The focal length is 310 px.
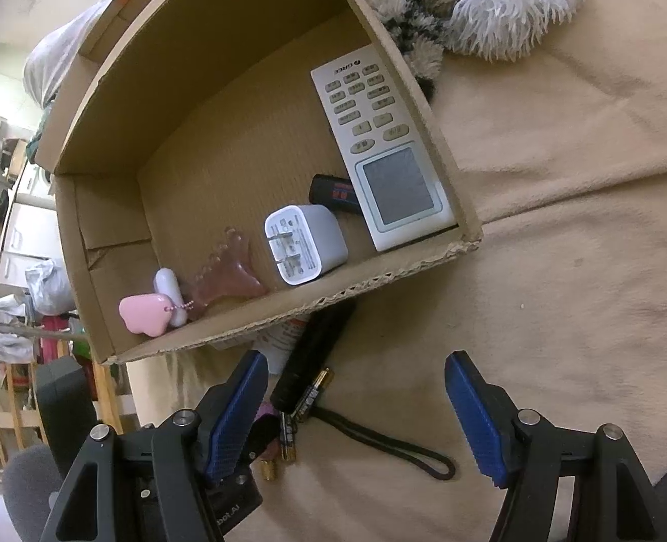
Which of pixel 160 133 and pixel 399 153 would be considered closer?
pixel 399 153

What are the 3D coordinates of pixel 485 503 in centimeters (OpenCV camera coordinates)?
(8.3, 13.2, 12.3)

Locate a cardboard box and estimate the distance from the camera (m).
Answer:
[402, 270], 0.089 m

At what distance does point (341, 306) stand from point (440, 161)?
0.123 meters

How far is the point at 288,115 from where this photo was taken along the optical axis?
19.7 cm

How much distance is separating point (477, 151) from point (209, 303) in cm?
23.1

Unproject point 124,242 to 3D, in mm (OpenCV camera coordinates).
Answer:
(-205, -28, 253)

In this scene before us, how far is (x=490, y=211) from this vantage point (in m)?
0.151

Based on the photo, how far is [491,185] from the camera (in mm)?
153

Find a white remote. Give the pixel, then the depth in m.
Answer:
(381, 144), 0.152 m

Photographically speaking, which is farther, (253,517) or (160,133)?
(160,133)

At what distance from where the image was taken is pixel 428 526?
0.446 ft

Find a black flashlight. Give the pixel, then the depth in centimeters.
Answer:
(316, 356), 18.8 centimeters

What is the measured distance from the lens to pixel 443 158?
7.6cm

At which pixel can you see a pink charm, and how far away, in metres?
[144, 313], 0.228 metres

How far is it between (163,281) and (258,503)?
0.198 m

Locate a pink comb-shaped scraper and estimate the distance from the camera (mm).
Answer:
(230, 270), 230 mm

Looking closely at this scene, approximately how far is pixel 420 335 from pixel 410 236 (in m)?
0.054

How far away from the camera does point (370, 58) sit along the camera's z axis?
149 mm

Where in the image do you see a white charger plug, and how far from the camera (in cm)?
(306,245), 16.4 cm

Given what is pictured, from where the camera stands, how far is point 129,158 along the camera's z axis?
0.806ft

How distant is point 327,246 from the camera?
173mm

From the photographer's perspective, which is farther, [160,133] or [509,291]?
[160,133]
